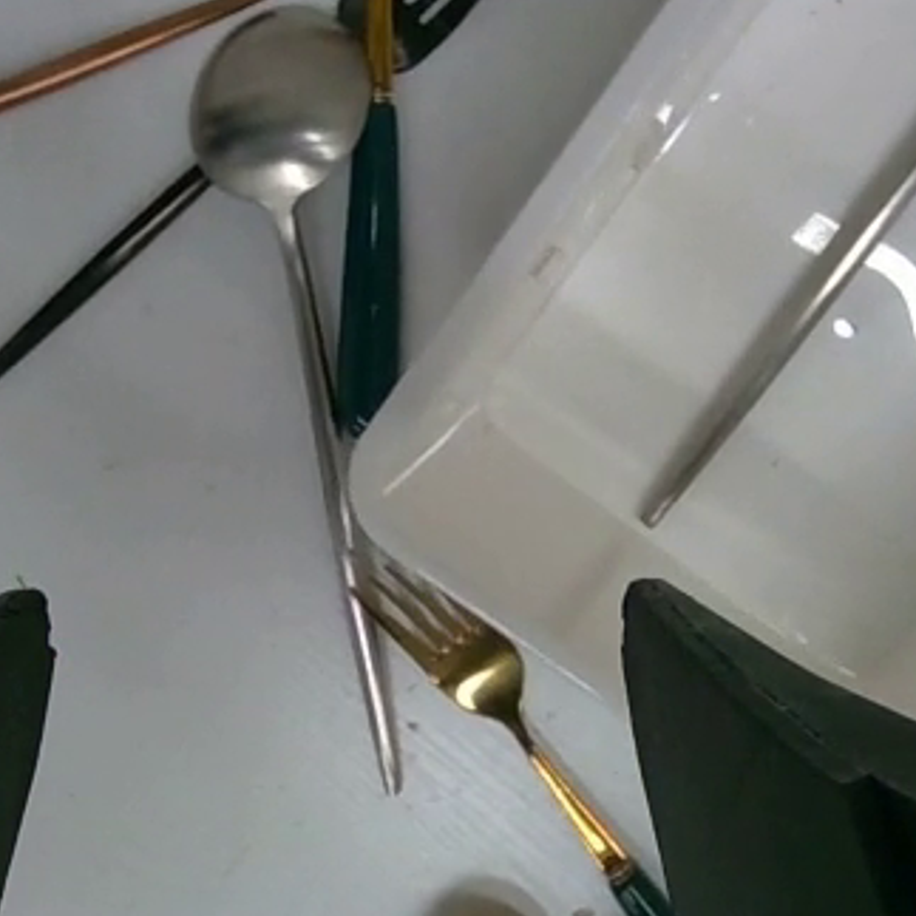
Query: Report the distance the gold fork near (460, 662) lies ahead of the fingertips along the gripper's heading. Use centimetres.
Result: 7.1 centimetres.
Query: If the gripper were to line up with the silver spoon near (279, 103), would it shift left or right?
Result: Pretty sure it's left.
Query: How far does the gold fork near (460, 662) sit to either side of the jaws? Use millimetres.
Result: Roughly 29 millimetres to the right for the gold fork near (460, 662).
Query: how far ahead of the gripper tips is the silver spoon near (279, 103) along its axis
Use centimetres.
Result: 16.4 centimetres forward.
